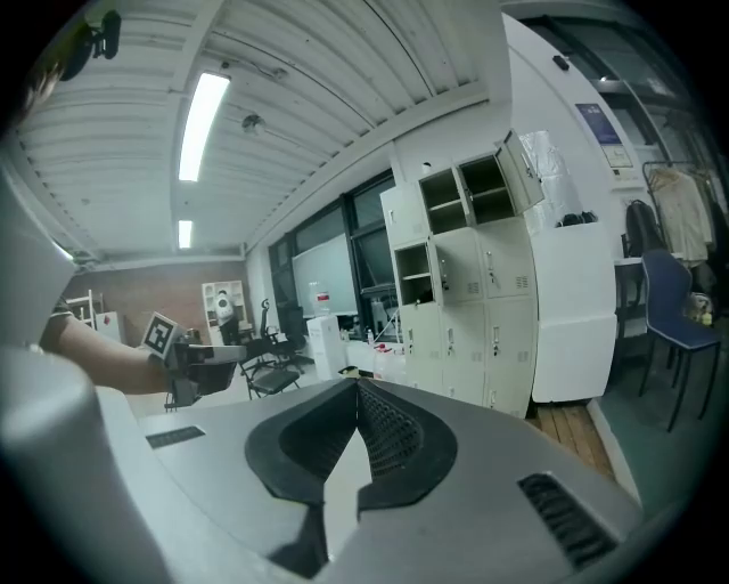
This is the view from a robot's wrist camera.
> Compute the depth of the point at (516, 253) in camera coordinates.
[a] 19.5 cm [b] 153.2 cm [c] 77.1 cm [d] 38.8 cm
c
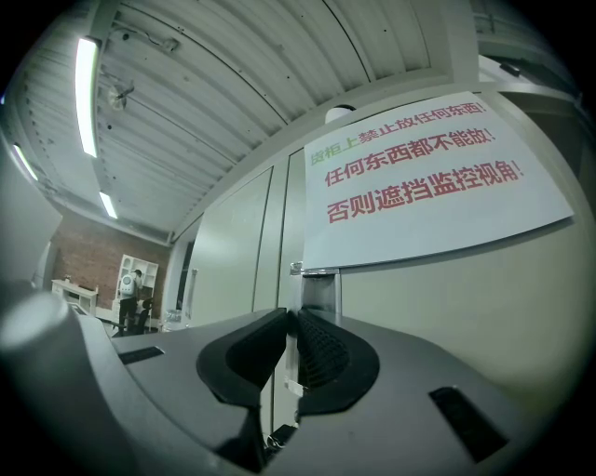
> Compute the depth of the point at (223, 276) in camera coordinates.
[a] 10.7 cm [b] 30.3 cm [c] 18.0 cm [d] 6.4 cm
c
